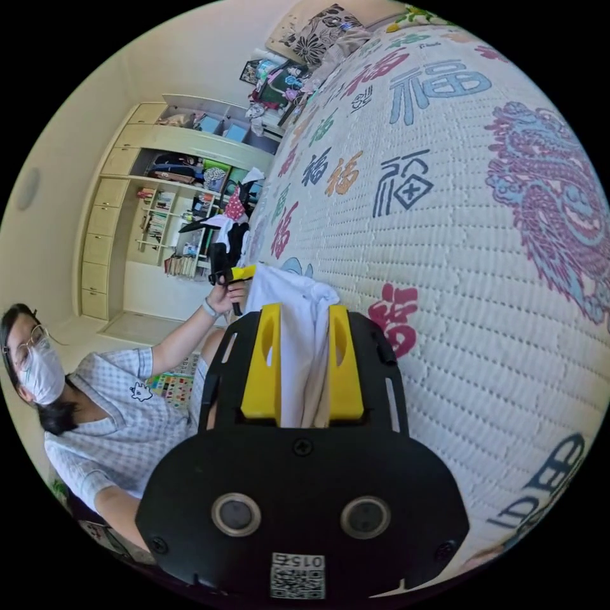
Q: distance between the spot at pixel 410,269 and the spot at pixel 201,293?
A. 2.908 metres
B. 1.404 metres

A. 2.908 metres

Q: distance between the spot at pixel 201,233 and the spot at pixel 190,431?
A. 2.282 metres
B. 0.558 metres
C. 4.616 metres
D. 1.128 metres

A. 2.282 metres

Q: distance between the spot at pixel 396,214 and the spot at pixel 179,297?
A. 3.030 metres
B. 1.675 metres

A. 3.030 metres

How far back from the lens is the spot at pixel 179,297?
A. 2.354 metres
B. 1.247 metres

A. 2.354 metres

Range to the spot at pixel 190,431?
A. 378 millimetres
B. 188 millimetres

A. 378 millimetres

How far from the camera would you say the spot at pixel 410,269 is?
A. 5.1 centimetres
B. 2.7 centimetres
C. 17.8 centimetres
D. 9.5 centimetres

D. 9.5 centimetres

